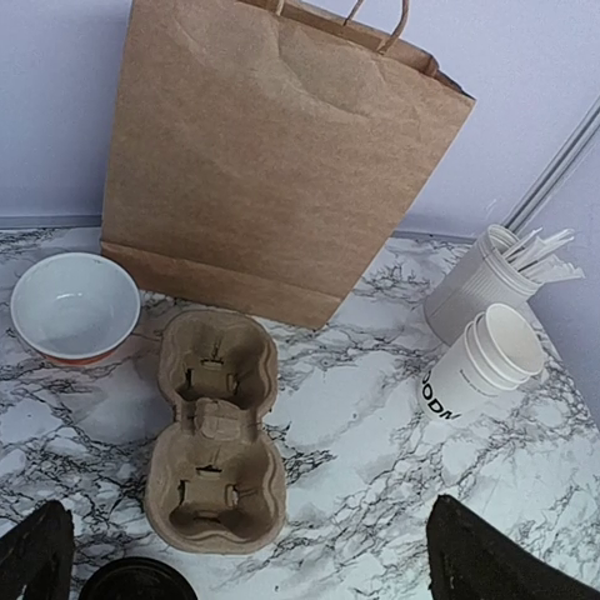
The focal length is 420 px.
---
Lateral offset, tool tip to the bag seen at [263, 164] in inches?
0.5 right

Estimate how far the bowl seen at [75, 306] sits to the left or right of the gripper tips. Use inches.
6.6 left

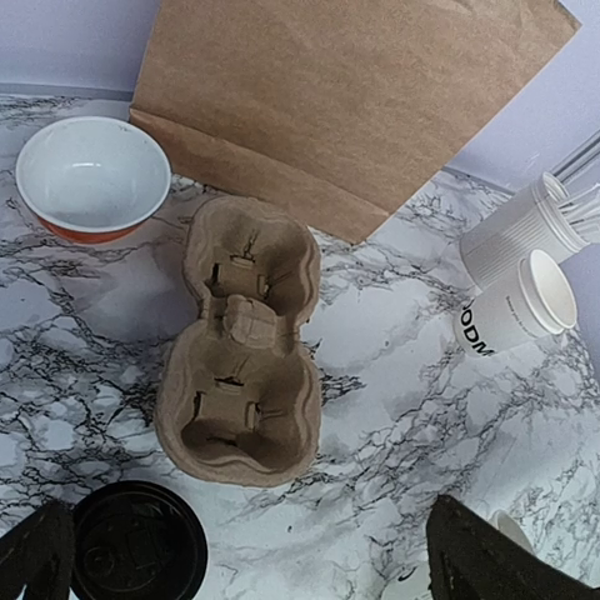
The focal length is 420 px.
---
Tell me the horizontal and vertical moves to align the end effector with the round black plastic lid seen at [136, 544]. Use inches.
2.7 left / 5.4 down

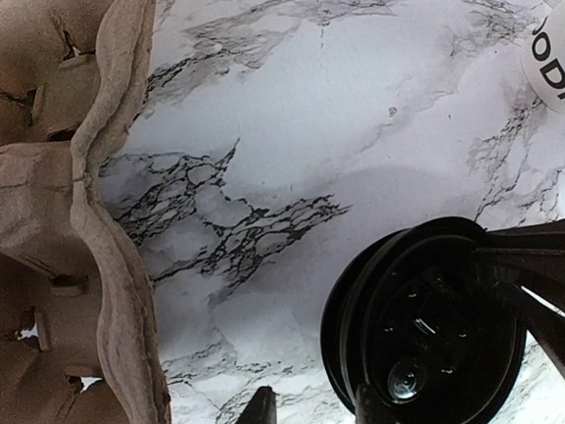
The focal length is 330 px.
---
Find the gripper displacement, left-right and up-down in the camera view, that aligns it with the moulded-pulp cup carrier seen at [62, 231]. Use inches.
3.3 left / 2.0 up

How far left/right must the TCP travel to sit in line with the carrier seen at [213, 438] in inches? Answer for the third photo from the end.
1.0 left

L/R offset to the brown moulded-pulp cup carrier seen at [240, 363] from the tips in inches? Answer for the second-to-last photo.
0.2 left

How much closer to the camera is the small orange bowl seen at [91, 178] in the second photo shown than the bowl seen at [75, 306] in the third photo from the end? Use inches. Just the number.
2.6

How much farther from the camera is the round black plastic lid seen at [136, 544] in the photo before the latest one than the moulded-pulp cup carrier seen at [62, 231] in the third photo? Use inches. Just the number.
5.4

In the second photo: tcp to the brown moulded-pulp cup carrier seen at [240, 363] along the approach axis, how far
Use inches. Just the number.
7.3

